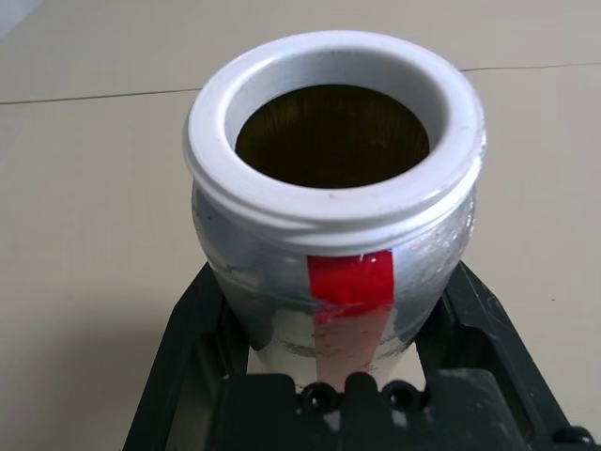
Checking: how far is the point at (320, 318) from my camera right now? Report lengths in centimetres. 6.6 centimetres.
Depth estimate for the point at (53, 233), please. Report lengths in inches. 9.8 inches.
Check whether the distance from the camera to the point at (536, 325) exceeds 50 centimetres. No.
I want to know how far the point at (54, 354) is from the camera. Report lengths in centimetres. 19.0 centimetres.
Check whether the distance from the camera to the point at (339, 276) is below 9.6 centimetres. Yes.
